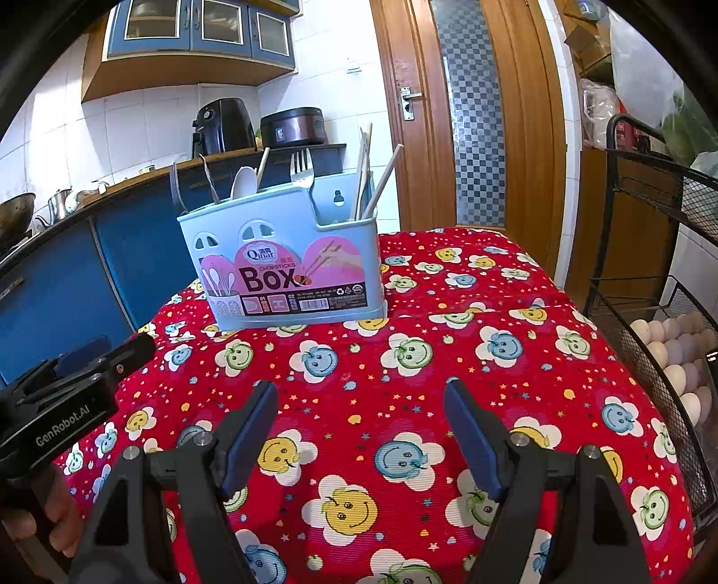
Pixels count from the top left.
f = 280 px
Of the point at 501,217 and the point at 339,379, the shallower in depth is the point at 339,379.
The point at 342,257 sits twenty-two centimetres from the camera.
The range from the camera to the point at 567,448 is eleven centimetres.
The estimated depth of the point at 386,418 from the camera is seventeen centimetres.
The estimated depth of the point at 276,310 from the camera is twenty-five centimetres.
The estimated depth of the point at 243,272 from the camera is twenty-three centimetres.
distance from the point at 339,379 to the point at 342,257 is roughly ten centimetres
